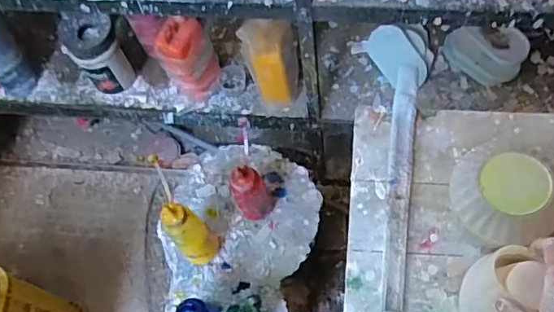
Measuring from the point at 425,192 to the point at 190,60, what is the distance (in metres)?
0.661

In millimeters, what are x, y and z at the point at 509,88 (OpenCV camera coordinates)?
(544, -154, 1204)

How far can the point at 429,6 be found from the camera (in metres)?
0.927

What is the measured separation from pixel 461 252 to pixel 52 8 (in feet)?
2.868

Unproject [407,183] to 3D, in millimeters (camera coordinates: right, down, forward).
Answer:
(174, 38, 677)

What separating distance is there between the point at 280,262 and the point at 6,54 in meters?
0.786

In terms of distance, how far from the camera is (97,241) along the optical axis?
151.1 cm

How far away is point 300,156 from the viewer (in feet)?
5.094

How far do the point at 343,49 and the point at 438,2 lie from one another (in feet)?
1.295

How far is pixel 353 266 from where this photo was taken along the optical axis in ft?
2.148

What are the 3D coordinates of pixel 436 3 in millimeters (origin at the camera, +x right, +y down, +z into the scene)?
(280, -259, 926)

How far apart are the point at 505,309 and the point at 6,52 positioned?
3.945ft

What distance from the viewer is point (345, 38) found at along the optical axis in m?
1.311

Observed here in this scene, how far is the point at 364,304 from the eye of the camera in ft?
2.067

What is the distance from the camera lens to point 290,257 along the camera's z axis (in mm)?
1049

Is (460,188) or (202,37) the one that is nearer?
(460,188)

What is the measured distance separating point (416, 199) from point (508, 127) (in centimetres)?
16.7

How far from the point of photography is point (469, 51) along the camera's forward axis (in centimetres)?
121.6

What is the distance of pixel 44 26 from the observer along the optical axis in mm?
1447
